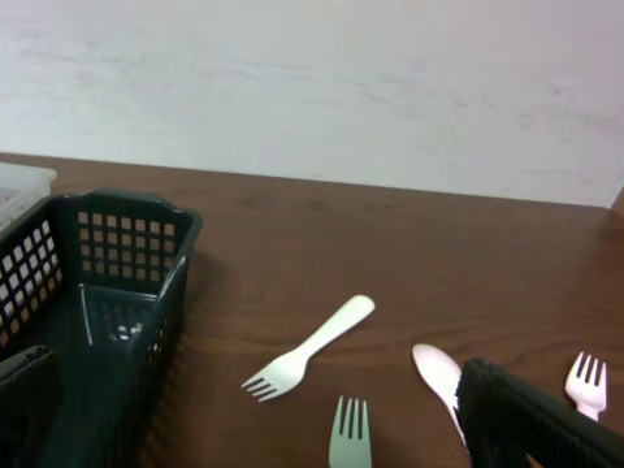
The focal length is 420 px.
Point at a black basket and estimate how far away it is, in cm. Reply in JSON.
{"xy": [70, 286], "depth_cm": 36.3}
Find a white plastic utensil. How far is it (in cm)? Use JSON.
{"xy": [278, 377], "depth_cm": 30.7}
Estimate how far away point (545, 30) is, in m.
0.510
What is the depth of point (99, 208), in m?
0.336
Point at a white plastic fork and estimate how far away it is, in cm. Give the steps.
Position in the image: (585, 388)
Opposite edges: (566, 386), (606, 386)
Span in the image = 606 − 566 = 40 px
Real span ≈ 3.1 cm
Distance from the camera = focal length × real span / span in the image = 420 × 3.1 / 40 = 32.5 cm
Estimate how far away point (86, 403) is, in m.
0.275
